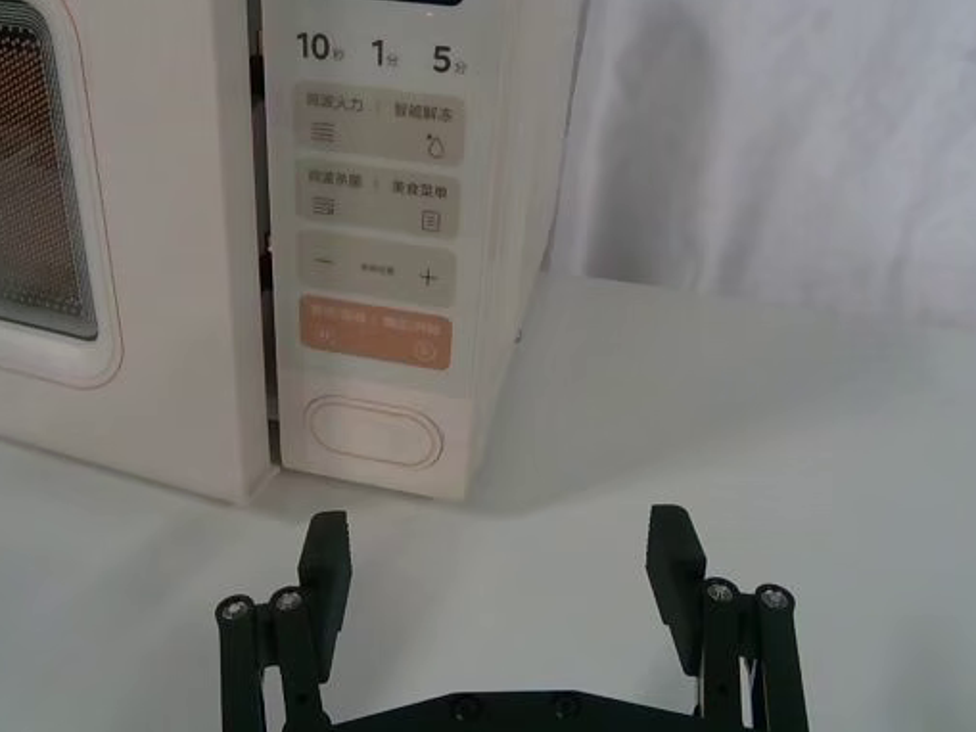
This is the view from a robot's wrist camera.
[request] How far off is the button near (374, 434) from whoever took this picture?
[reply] Approx. 30.5 centimeters.
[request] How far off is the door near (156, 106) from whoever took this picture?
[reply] Approx. 24.6 centimeters.
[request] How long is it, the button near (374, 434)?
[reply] Approx. 5.7 centimeters.
